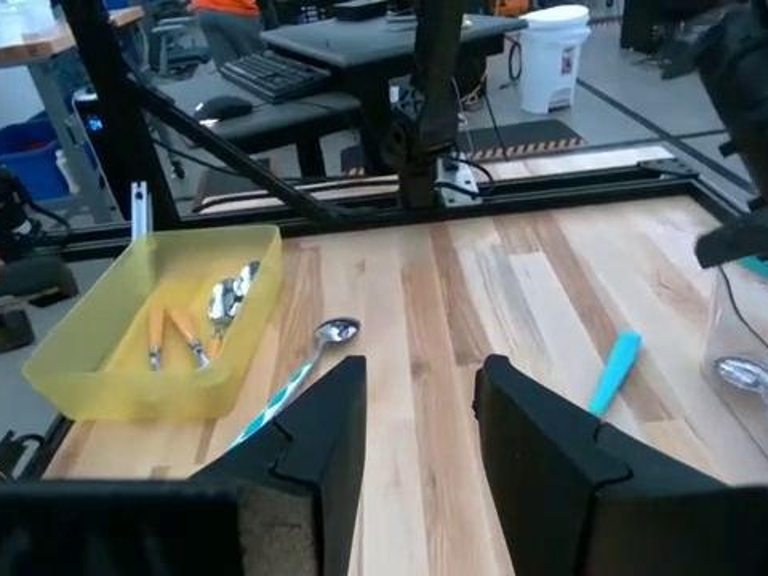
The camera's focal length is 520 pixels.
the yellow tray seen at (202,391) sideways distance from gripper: left 15.6 centimeters
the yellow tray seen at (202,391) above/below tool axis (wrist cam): down 18.1 centimeters
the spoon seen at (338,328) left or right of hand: left
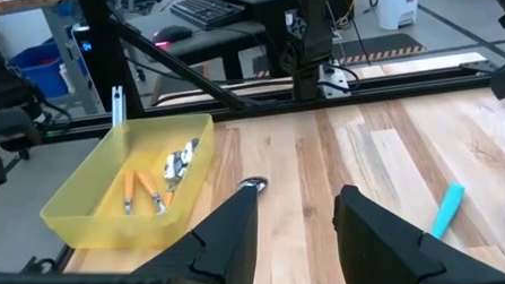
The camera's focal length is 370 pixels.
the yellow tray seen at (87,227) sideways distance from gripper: left 23.6 centimeters
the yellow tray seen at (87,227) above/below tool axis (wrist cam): down 21.6 centimeters
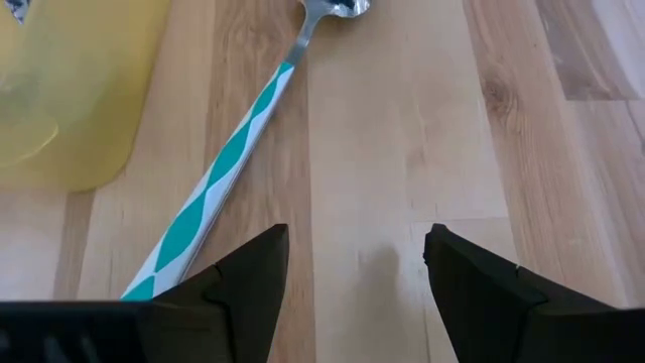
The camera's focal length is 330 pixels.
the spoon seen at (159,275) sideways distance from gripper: left 7.1 centimeters
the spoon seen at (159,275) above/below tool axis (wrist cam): down 1.7 centimeters
